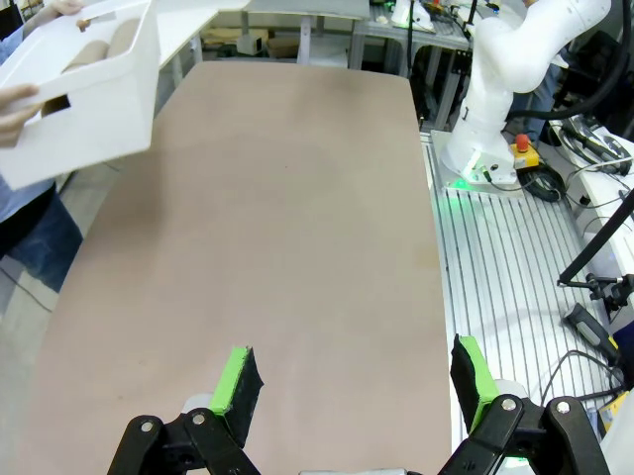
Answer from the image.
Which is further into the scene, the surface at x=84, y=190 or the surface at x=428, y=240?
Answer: the surface at x=84, y=190
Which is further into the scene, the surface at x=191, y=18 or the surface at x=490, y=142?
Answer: the surface at x=191, y=18
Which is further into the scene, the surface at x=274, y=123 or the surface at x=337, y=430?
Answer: the surface at x=274, y=123
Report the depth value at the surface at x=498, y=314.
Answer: 0.652 meters
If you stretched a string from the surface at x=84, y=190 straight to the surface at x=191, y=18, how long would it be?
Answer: 1.199 meters
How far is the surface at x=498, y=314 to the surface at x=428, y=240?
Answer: 0.248 meters
